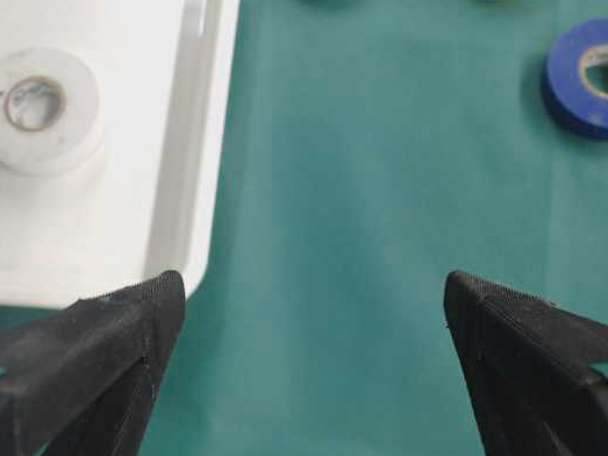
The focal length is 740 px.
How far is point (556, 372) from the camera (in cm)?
10.2
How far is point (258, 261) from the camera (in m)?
0.433
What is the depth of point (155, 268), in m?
0.430
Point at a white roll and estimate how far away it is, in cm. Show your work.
Pixel: (36, 118)
Endpoints: (37, 49), (37, 175)
Size in pixels = 175 - 49 = 126 px
Actual size ≈ 7.9 cm
Distance = focal length · actual size / size in pixels = 740 · 7.9 / 126 = 46.4 cm
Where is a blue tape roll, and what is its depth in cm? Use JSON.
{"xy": [592, 112], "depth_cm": 44.3}
